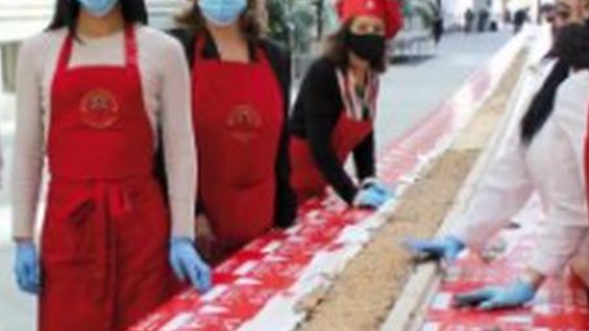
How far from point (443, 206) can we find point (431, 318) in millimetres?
1127

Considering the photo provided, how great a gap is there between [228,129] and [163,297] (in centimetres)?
63

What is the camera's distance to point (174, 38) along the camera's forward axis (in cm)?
283

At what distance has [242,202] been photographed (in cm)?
319

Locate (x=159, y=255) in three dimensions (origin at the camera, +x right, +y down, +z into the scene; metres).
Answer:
(-0.34, 0.23, 2.67)

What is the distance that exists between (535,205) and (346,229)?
34.2 inches

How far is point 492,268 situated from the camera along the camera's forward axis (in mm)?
2819

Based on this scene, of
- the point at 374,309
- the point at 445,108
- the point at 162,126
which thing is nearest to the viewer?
the point at 374,309

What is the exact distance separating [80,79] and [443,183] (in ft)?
5.60

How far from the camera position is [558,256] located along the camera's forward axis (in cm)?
251

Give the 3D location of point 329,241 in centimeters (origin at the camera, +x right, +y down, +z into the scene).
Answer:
(10, 22, 313)

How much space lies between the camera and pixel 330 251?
9.68 ft

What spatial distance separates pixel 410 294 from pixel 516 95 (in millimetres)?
4548

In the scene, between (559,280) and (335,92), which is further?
(335,92)

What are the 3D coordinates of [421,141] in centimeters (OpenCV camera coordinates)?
(64, -12, 532)

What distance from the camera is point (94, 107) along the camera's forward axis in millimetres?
2601

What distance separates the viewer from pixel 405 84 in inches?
679

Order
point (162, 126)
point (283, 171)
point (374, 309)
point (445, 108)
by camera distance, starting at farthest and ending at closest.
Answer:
point (445, 108) → point (283, 171) → point (162, 126) → point (374, 309)

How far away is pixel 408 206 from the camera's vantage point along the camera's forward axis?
3471 millimetres

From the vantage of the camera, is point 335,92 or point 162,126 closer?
point 162,126

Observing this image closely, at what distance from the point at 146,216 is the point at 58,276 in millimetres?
264

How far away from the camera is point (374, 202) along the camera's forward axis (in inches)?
142
